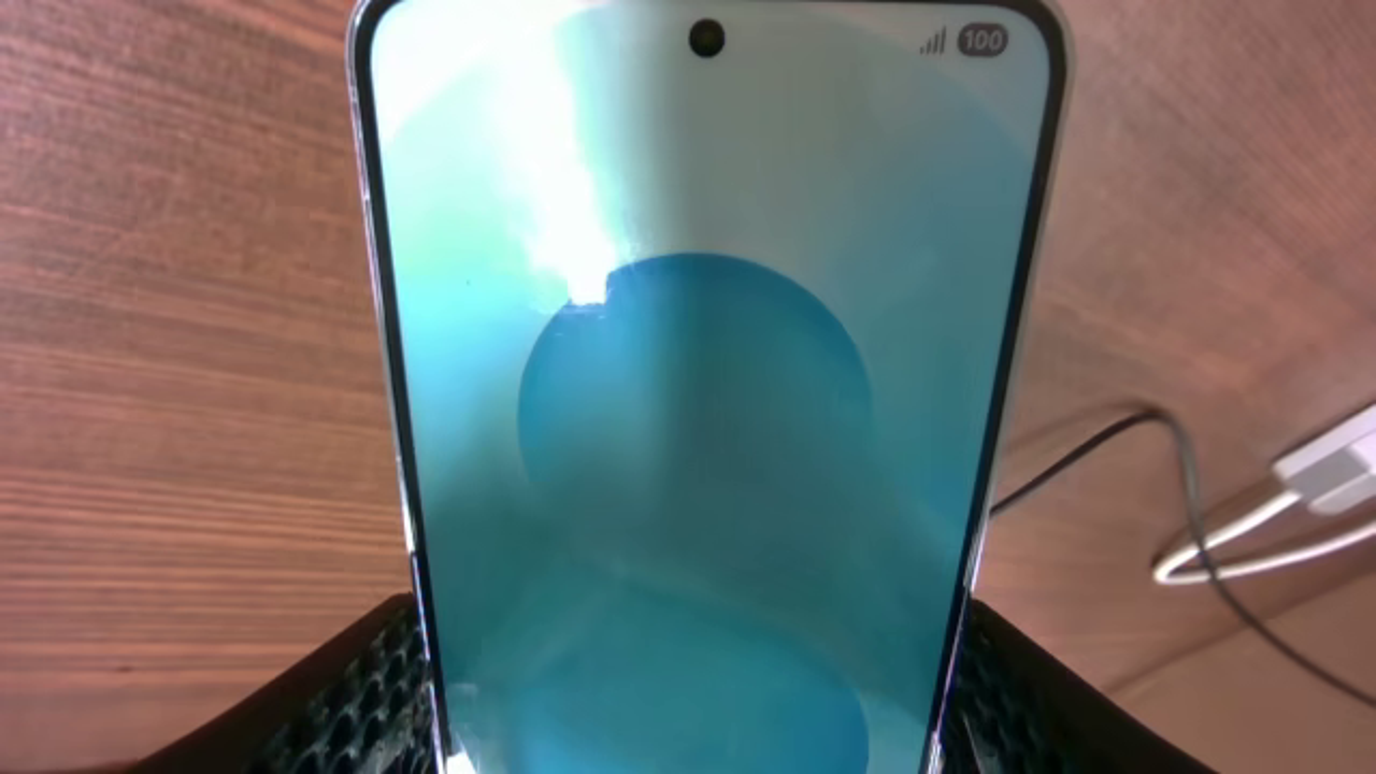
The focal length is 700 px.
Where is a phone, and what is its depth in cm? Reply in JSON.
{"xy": [704, 194], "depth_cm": 6.9}
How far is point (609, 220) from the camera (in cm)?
7.0
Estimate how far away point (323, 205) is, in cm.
12.8
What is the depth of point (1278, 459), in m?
0.34
